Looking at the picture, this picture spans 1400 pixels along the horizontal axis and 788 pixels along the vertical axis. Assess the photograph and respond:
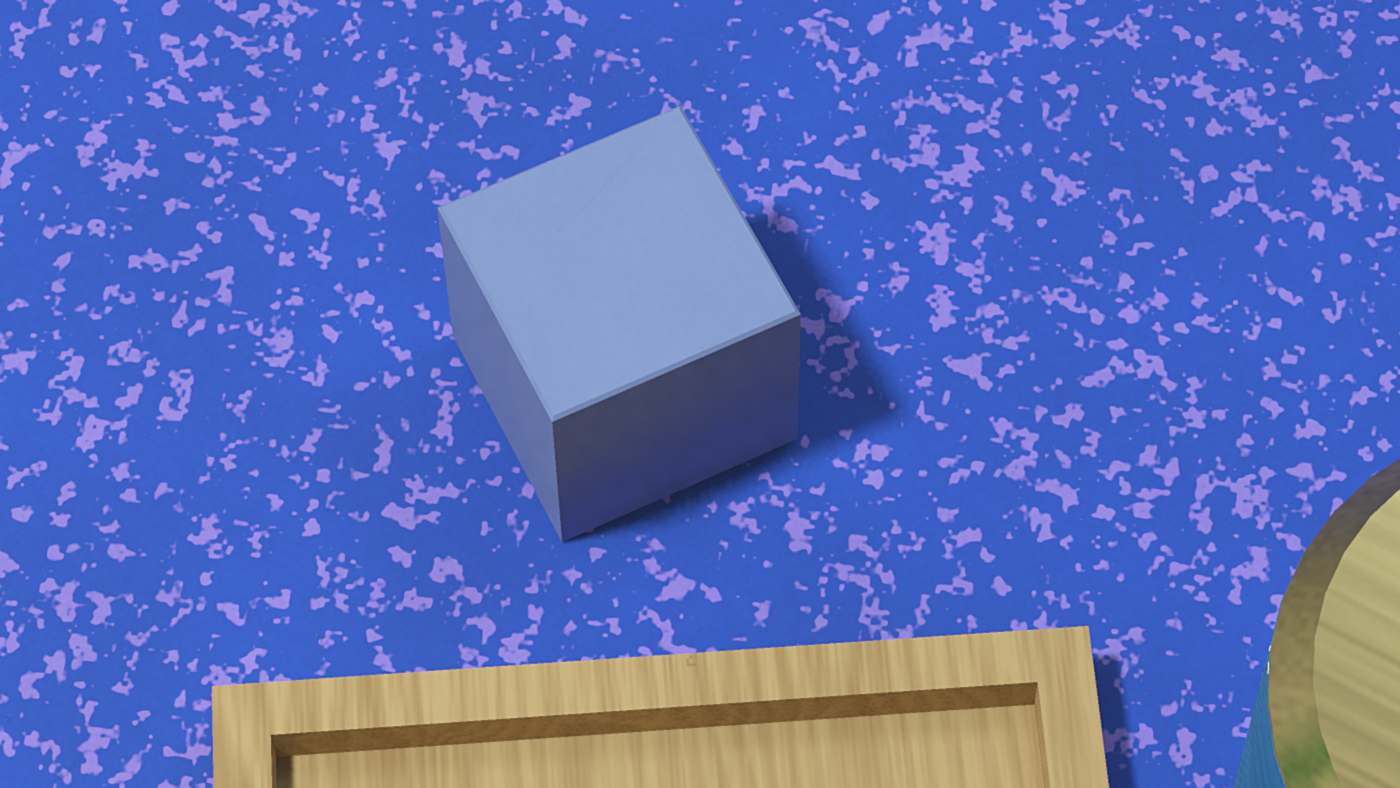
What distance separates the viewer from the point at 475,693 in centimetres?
55.0

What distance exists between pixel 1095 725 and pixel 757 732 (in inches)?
1.72

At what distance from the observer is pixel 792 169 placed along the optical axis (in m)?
0.599

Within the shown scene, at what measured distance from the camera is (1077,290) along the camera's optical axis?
23.21 inches

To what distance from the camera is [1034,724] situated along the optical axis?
1.822 ft

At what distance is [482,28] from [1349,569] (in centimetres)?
21.4

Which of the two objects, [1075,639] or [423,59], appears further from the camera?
[423,59]

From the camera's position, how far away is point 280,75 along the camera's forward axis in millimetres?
607

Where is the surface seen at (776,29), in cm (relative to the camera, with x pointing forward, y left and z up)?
(61.0, -1.1, 5.2)

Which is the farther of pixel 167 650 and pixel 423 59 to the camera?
pixel 423 59

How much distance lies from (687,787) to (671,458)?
0.146ft

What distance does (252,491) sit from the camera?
0.576 metres

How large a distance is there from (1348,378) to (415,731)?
0.448 ft

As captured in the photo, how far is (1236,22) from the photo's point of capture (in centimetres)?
61.0

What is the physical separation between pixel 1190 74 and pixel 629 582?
0.112 metres

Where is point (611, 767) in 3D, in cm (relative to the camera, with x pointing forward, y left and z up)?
(55.3, 1.1, -4.8)

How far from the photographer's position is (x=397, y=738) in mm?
552

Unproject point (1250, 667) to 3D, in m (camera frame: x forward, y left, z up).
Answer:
(0.562, -0.072, -0.036)

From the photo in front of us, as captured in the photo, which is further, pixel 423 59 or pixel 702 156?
pixel 423 59

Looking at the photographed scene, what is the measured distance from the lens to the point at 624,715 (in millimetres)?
550
